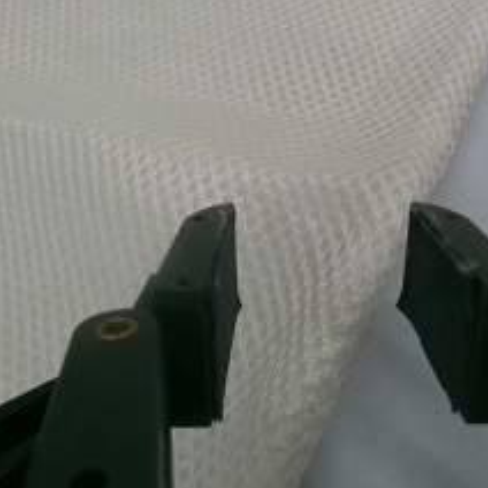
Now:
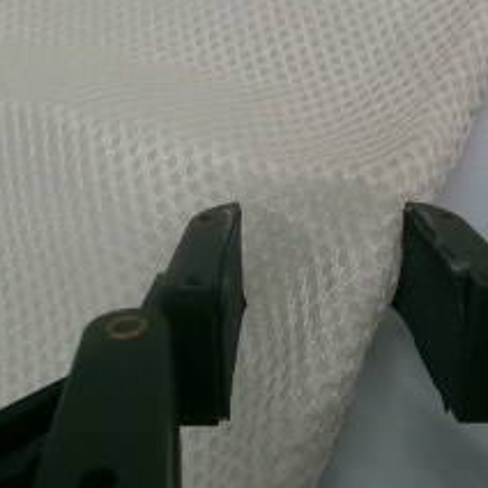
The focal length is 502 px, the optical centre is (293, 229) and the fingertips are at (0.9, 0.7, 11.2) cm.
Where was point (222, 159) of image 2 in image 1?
[234, 170]
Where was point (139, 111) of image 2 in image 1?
[162, 132]
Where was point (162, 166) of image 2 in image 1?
[181, 177]
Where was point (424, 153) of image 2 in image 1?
[413, 164]
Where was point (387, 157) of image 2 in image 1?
[380, 168]
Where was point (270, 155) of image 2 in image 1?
[276, 165]
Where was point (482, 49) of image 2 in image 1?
[461, 83]
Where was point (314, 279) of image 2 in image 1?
[313, 282]
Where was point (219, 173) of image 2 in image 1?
[232, 181]
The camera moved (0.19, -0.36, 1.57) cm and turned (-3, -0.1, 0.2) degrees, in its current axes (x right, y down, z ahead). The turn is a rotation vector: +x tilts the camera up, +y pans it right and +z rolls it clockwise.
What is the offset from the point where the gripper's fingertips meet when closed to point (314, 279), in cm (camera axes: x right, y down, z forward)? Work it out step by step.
Same point in image 1: (313, 282)
Lens distortion: small
Corrected for the turn = (313, 282) rotated by (3, 0.1, -0.2) degrees = (314, 255)
Parallax in y = 255 - 279 = -24 px
Pixels from centre = 255 - 229 = 26 px
Depth = (focal length * move down - pixels from centre * move ahead) / parallax = (502 * (-0.36) - 26 * 1.57) / (-24) = (-180.72 - 40.82) / (-24) = -221.54 / (-24) = 9.2 cm
Right of the camera = (x - centre x) * depth / focal length = (314 - 293) * 9.2 / 502 = 0.4 cm
Down from the camera = (y - centre y) * depth / focal length = (279 - 229) * 9.2 / 502 = 0.9 cm
Offset = (right, down, depth) - fingertips = (0.4, 0.9, 9.2) - (0.9, 0.7, 11.2) = (-0.5, 0.2, -2.0) cm
Is that point where the fingertips would close? yes
